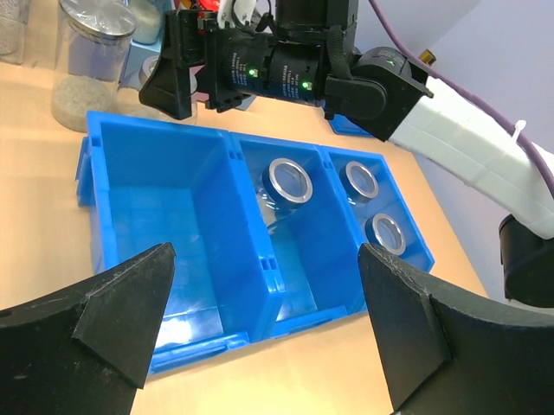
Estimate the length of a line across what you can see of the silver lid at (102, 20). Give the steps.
Real size ≈ 6.3 cm
Endpoints: (69, 20), (135, 20)
Apparent size = 135 − 69 = 66 px
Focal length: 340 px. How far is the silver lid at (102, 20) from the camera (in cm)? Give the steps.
Depth = focal length × real size ÷ apparent size = 340 × 6.3 ÷ 66 = 32.5 cm
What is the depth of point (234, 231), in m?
0.376
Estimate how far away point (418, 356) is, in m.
0.090
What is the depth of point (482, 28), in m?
0.813
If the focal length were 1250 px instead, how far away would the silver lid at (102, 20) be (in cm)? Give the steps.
Depth = focal length × real size ÷ apparent size = 1250 × 6.3 ÷ 66 = 119.3 cm
